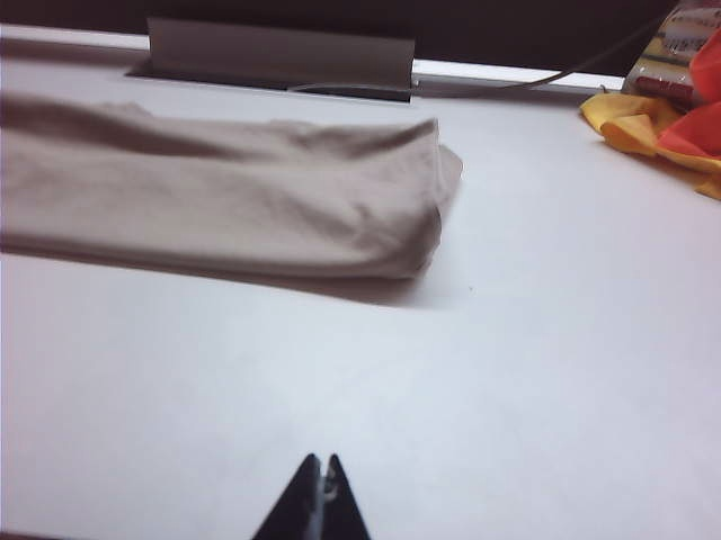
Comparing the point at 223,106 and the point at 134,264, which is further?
the point at 223,106

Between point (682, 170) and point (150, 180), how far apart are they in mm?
525

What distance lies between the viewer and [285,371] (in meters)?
0.276

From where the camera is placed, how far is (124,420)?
0.244m

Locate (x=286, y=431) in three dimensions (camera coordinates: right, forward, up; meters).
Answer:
(-0.039, 0.246, -0.078)

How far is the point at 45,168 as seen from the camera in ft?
1.417

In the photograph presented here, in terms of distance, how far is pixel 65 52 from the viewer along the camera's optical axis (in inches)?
28.94

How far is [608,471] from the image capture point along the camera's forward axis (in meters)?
0.241

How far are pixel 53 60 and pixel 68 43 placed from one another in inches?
3.63

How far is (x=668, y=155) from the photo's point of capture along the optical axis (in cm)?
53.8

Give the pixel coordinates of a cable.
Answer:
(552,79)

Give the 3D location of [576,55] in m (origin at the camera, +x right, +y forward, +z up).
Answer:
(0.297, 0.732, 0.303)

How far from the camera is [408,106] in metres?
0.647

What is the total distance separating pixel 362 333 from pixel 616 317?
0.167 metres

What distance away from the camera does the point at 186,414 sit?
0.250 meters

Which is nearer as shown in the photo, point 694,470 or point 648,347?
point 694,470

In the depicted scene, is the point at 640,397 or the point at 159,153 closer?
the point at 640,397

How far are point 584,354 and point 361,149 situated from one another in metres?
0.257
